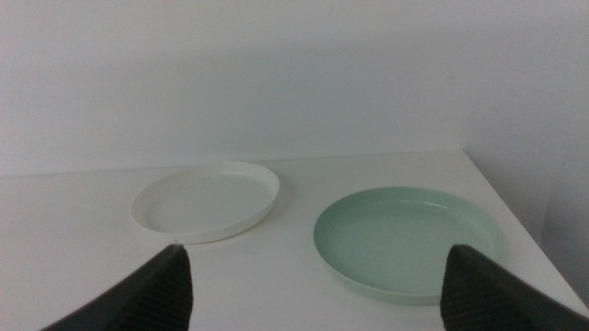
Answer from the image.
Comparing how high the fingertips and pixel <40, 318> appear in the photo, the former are higher.
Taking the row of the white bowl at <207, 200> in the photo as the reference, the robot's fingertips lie below it.
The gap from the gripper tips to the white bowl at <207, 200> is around 443 millimetres.
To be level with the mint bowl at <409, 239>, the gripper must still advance 281 millimetres.
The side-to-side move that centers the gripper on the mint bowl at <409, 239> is 114 millimetres right.
